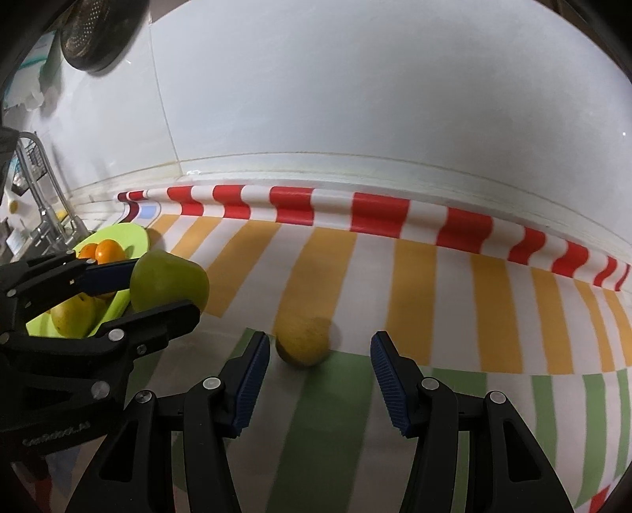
i need the depth for the spot at pixel (392, 432)
(Unit: metres) No need to be exact. Answer: 0.10
Is the spot at pixel (421, 409) nearer the camera than the spot at pixel (331, 468), or is it the reverse? Answer: spot at pixel (421, 409)
Which one is farther, camera-wise: the spot at pixel (511, 356) or the spot at pixel (142, 156)? Answer: spot at pixel (142, 156)
